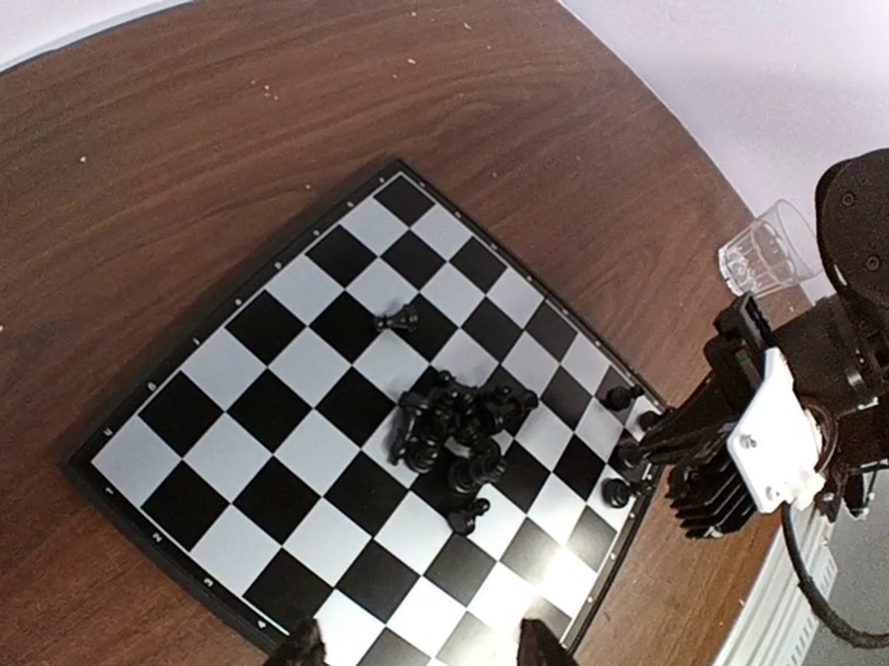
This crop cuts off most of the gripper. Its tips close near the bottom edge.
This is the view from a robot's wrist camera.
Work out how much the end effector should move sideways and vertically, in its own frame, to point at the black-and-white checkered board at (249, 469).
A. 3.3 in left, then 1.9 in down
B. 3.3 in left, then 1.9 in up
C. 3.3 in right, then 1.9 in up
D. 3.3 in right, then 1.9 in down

A.

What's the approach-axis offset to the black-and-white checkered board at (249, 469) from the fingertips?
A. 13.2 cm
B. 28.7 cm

A.

